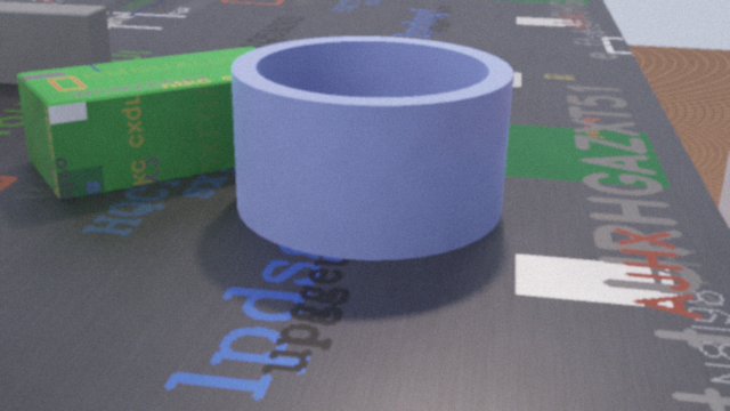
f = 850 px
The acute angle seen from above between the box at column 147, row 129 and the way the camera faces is 57 deg.
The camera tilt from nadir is 67 deg.
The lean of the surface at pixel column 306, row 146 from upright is 0 deg.
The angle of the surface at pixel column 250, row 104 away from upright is 0 deg.
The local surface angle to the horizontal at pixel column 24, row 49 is 90 deg.
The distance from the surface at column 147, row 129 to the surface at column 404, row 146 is 4.1 inches.
